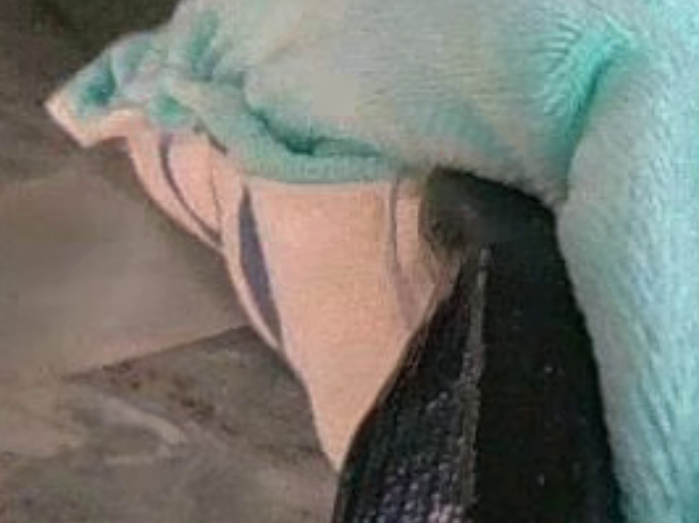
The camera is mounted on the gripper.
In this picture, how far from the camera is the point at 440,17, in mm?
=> It's 96 millimeters away.
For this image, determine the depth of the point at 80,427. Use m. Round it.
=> Depth: 1.15 meters.
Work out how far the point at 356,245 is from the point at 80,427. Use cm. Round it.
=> 108 centimeters or so.
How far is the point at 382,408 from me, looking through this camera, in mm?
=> The point at 382,408 sits about 69 millimeters away.
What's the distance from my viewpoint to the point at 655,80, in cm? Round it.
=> Roughly 8 centimeters.
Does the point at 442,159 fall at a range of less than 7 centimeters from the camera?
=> No
